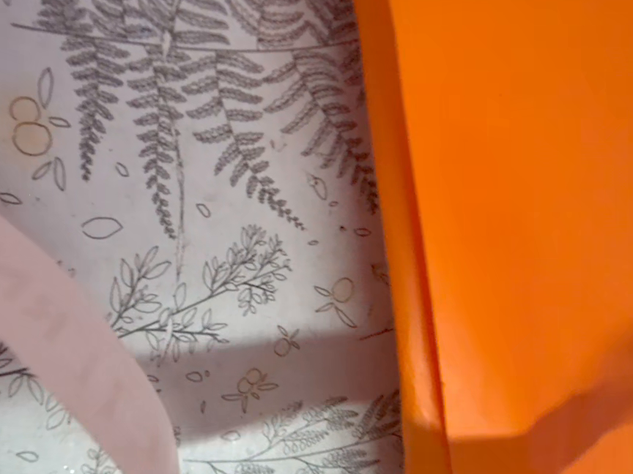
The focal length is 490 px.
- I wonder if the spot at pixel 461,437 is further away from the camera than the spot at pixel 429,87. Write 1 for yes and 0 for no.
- 1
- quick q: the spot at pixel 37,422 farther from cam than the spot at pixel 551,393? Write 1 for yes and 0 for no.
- 0
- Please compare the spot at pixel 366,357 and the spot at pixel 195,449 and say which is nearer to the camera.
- the spot at pixel 195,449
